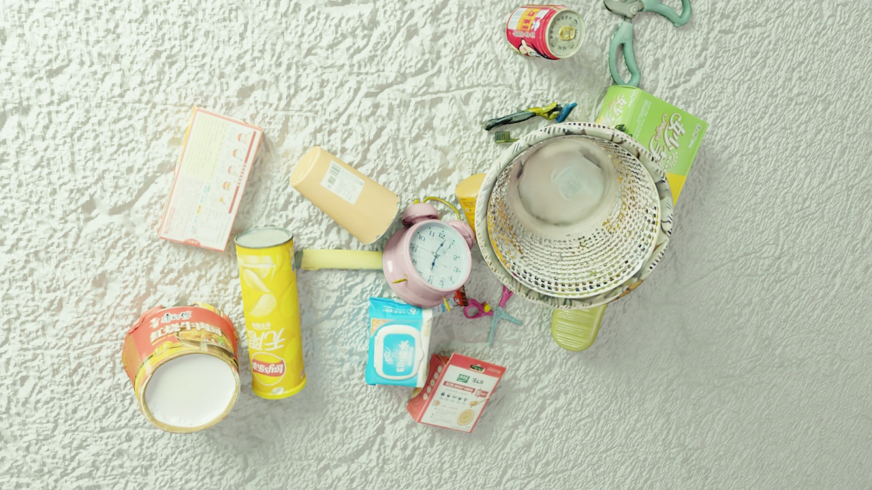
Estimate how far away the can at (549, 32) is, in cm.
81.0
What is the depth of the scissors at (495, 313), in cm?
99.1
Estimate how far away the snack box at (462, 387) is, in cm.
98.8
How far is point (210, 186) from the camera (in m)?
0.709
